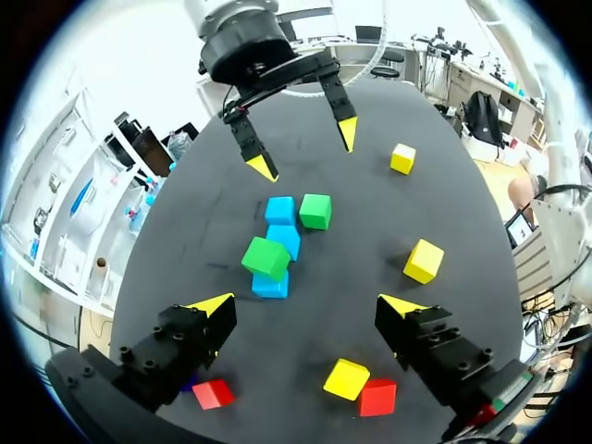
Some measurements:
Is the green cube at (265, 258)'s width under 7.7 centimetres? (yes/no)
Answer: yes
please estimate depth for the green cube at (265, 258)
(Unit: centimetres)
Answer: The depth is 16 centimetres.
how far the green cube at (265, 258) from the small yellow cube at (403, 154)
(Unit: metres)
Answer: My estimate is 0.23 metres.
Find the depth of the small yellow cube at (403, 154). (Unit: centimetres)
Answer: Maybe 24 centimetres.
